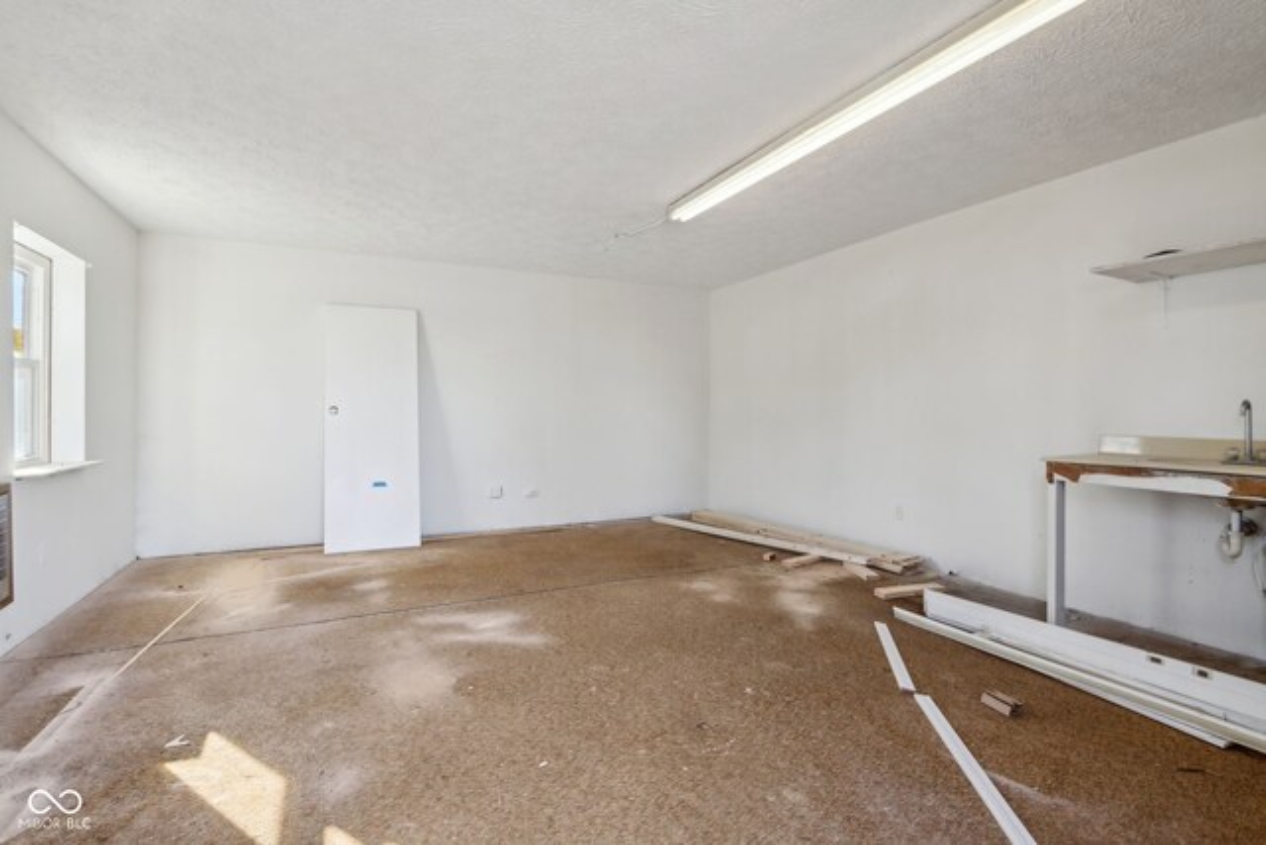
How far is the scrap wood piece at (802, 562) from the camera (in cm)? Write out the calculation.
Edge pixels: (782, 565), (820, 556)
True span: about 32.0 cm
Span in the image = sqrt((820 - 782)^2 + (565 - 556)^2) = 39 px
Focal length: about 600 px
Distance = focal length * true span / span in the image = 600 * 32.0 / 39 = 492.3 cm
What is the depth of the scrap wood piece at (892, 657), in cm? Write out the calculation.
Edge pixels: (878, 620), (909, 693)
True span: about 39.0 cm
Span in the image = sqrt((909 - 878)^2 + (693 - 620)^2) = 79 px
Distance = focal length * true span / span in the image = 600 * 39.0 / 79 = 296.2 cm
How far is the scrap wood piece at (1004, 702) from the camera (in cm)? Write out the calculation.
Edge pixels: (980, 694), (1021, 712)
True span: about 18.2 cm
Span in the image = sqrt((1021 - 980)^2 + (712 - 694)^2) = 45 px
Distance = focal length * true span / span in the image = 600 * 18.2 / 45 = 242.7 cm
